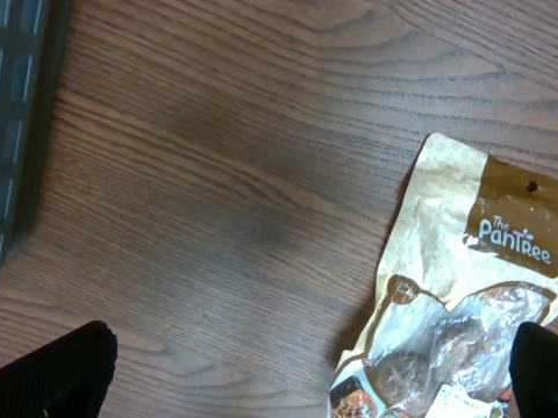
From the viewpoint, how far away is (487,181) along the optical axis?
0.244 m

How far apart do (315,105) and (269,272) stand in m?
0.125

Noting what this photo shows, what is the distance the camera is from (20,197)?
259 millimetres

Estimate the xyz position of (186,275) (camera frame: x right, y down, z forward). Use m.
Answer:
(-0.069, 0.050, 0.290)

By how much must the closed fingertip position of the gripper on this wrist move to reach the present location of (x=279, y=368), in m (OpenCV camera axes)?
(-0.005, 0.094, 0.207)

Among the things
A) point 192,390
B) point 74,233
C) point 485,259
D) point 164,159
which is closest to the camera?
point 485,259

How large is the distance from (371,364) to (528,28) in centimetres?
24.8

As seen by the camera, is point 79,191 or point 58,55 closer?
point 58,55

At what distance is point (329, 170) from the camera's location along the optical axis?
0.850 feet

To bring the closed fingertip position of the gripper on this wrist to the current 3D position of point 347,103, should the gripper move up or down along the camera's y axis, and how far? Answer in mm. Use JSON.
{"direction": "up", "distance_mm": 103}

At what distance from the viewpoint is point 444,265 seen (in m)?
0.243

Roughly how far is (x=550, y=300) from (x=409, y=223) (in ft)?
0.360

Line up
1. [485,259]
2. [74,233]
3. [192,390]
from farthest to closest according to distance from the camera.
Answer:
[192,390] > [74,233] > [485,259]

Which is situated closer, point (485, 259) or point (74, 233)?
point (485, 259)

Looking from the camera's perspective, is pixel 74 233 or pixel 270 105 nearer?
pixel 270 105

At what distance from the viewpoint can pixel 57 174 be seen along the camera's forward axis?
0.917 feet

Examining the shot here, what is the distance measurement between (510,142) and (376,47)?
0.111 metres

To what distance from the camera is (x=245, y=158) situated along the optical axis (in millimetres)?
263

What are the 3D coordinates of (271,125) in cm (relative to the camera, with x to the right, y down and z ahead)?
(-0.5, -5.6, 25.6)

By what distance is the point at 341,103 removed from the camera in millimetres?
247

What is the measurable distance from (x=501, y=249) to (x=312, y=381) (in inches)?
6.98

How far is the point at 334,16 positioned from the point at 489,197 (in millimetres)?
155

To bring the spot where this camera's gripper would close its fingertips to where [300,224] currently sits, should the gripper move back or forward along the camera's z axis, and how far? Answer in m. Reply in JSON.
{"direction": "forward", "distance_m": 0.176}

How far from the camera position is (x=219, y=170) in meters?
0.267

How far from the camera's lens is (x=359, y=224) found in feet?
0.874

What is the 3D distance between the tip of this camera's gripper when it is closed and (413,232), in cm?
17.7

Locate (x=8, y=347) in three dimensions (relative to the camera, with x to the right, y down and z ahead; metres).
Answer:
(-0.220, 0.113, 0.322)
